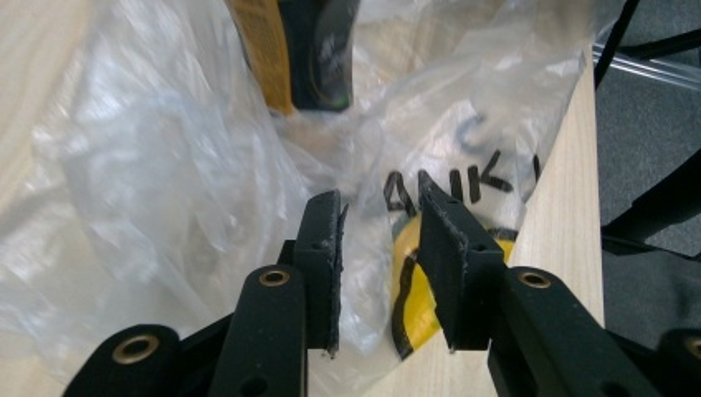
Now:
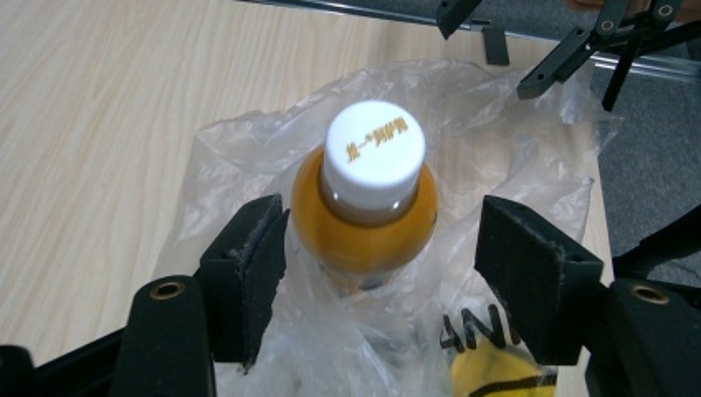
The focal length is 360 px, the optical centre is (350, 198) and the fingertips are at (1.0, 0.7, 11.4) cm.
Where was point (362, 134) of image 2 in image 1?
out of view
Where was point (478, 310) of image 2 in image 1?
[436, 172]
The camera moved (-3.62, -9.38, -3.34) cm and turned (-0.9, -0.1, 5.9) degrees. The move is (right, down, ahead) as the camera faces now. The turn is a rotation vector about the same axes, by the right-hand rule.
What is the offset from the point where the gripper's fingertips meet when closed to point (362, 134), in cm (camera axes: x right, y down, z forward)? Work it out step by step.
Match in image 1: out of view, so can't triangulate
Estimated depth ≈ 10.4 cm
Right of the camera = (x - centre x) × depth / focal length = (362 - 350) × 10.4 / 360 = 0.3 cm
Down from the camera = (y - centre y) × depth / focal length = (134 - 198) × 10.4 / 360 = -1.8 cm
From the fingertips = (right, down, depth) - fingertips = (0.3, -1.8, 10.4) - (1.0, 0.7, 11.4) = (-0.7, -2.5, -1.0) cm
Between the fingers? no
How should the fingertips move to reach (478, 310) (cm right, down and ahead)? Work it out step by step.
Match in image 1: (436, 172)
Lens distortion: small
Without the rotation = (436, 172) rotated by (0.9, 0.1, -5.9) degrees = (433, 158)
Parallax in y = 158 - 310 = -152 px
Pixels from centre = 158 - 198 = -40 px
Depth = (focal length × move down - pixels from centre × move ahead) / parallax = (360 × (-9.38) - (-40) × (-3.34)) / (-152) = (-3376.8 - 133.6) / (-152) = -3510.4 / (-152) = 23.1 cm
Right of the camera = (x - centre x) × depth / focal length = (478 - 350) × 23.1 / 360 = 8.2 cm
Down from the camera = (y - centre y) × depth / focal length = (310 - 198) × 23.1 / 360 = 7.2 cm
From the fingertips = (right, down, depth) - fingertips = (8.2, 7.2, 23.1) - (1.0, 0.7, 11.4) = (7.2, 6.5, 11.7) cm
Between the fingers? no
